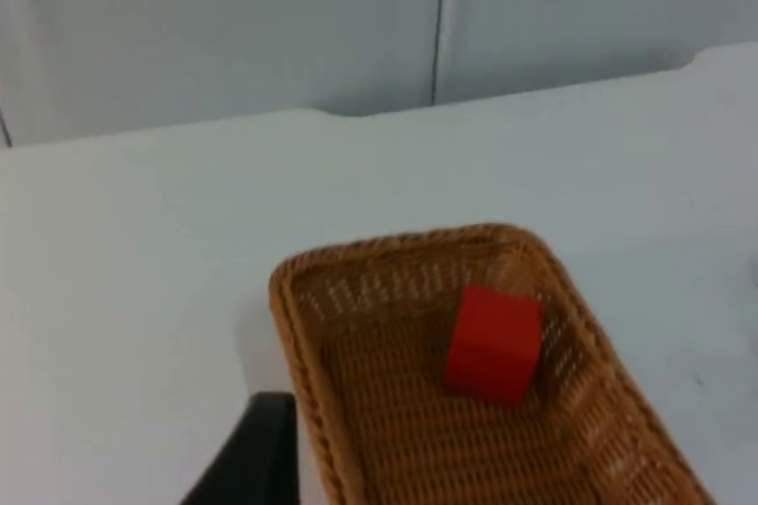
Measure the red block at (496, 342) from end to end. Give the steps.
Real span ≈ 6.4 cm
Endpoints: (483, 397), (508, 295)
Span in pixels = √((508 - 483)² + (397 - 295)²) = 105 px
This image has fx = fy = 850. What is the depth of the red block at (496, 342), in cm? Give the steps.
Depth = focal length × real span / span in pixels = 850 × 6.4 / 105 = 51.8 cm
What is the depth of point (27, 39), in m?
0.699
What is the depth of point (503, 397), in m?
0.517
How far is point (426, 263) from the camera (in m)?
0.576
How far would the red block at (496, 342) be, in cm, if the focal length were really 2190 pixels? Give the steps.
Depth = focal length × real span / span in pixels = 2190 × 6.4 / 105 = 133.5 cm
